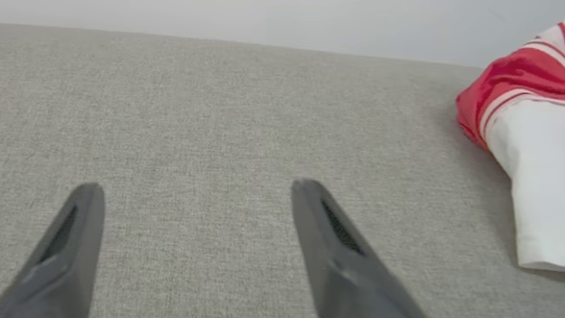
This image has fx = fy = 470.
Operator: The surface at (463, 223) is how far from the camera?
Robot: Somewhere near 29.7 cm.
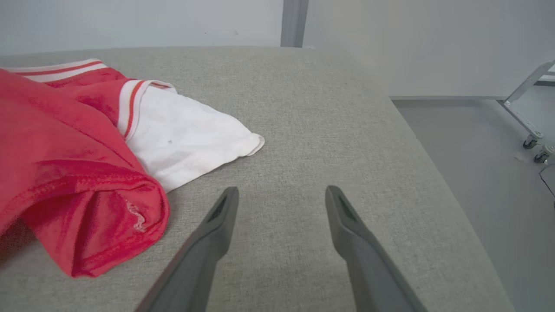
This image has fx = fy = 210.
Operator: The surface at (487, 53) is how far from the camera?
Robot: Somewhere near 65.9 cm.
